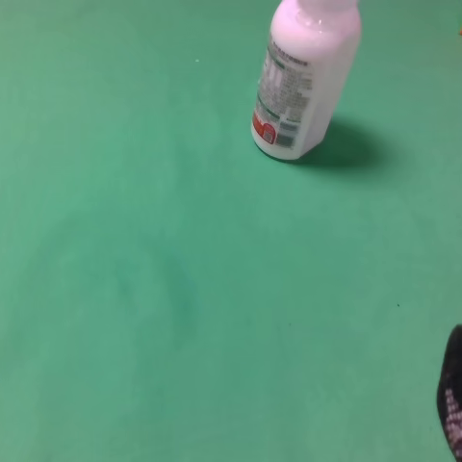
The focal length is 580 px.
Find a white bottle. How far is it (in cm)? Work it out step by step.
Pixel: (315, 38)
Opposite edges: (264, 68), (342, 84)
Size in pixels = sqrt((342 - 264)^2 + (84 - 68)^2) = 80 px
Actual size: about 5.3 cm
Distance = focal length * actual size / size in pixels = 580 * 5.3 / 80 = 38.4 cm
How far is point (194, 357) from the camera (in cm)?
36.5
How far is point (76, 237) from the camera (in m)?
0.41
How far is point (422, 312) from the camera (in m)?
0.39
